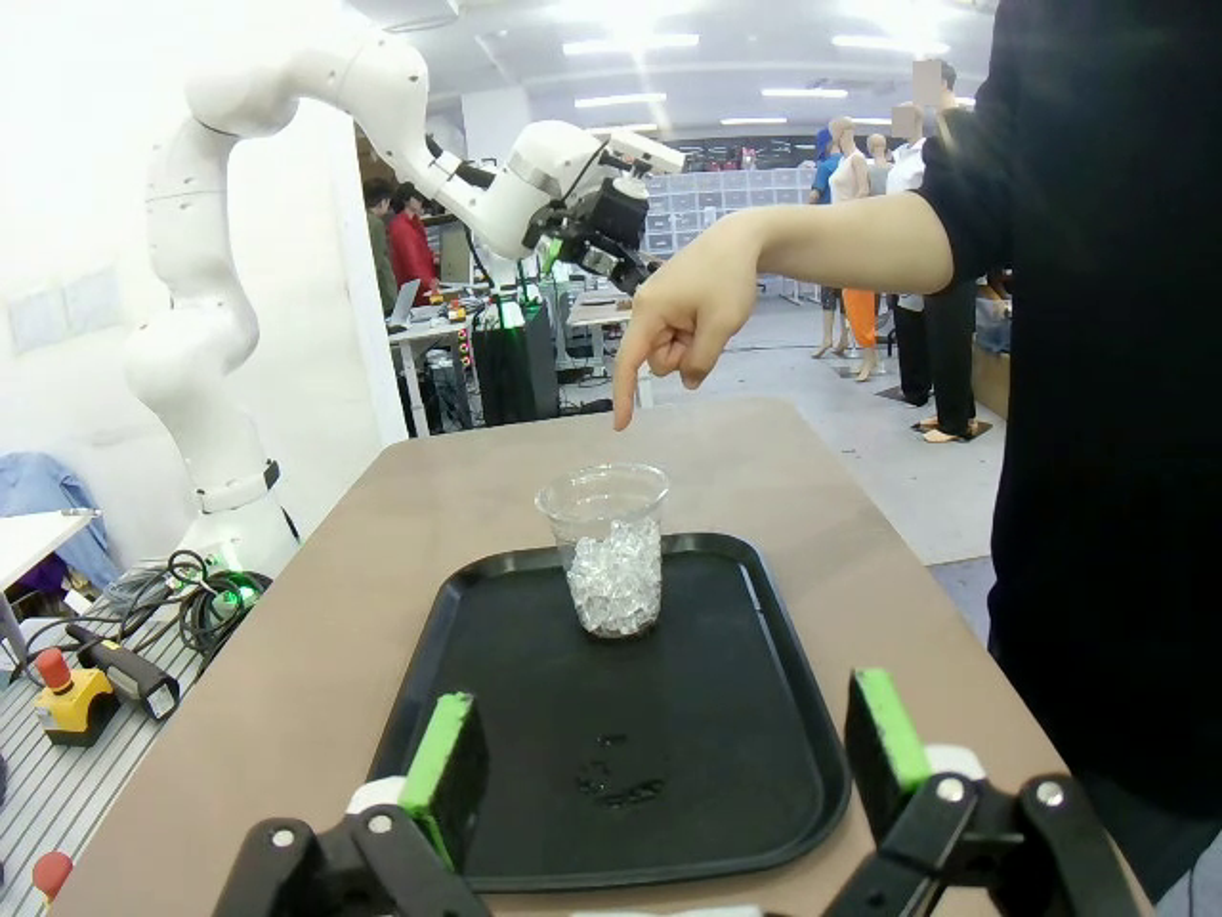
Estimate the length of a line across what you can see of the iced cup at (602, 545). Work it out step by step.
True size ≈ 11.6 cm
Opposite edges: (602, 465), (602, 637)
Apparent size = 637 − 465 = 172 px
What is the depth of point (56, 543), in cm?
90.5
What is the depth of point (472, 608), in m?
0.524
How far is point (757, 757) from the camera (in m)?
0.341
